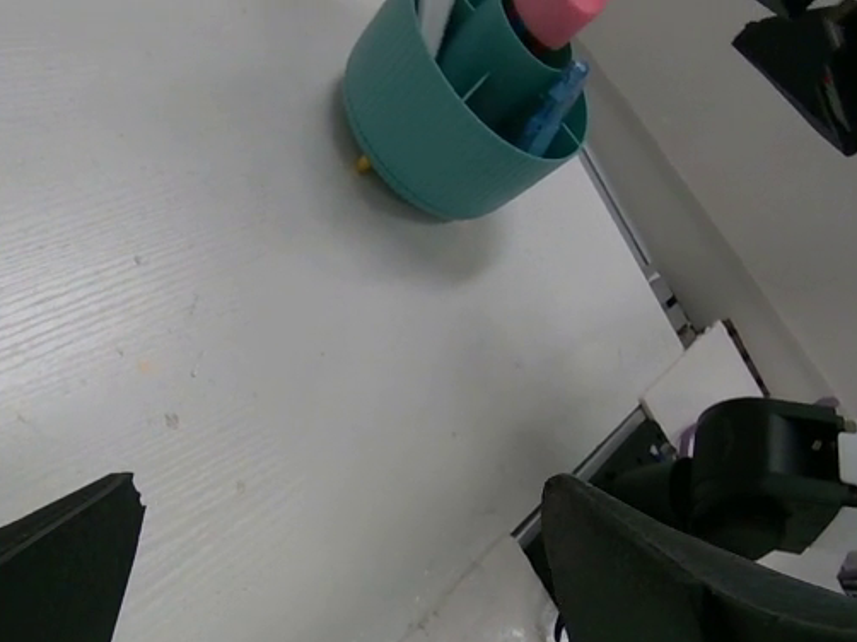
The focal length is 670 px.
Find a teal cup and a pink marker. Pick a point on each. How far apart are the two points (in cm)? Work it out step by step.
Teal cup: at (441, 157), depth ≈ 39.1 cm
Pink marker: at (552, 19), depth ≈ 35.9 cm
Gap in the image plane ≈ 8.5 cm
Depth gap = 39.1 - 35.9 = 3.2 cm
Distance = √(gap in the image plane² + depth gap²) = √(8.5² + 3.2²) = 9.1 cm
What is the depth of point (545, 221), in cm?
54.2
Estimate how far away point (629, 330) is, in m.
0.567
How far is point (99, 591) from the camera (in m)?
0.128
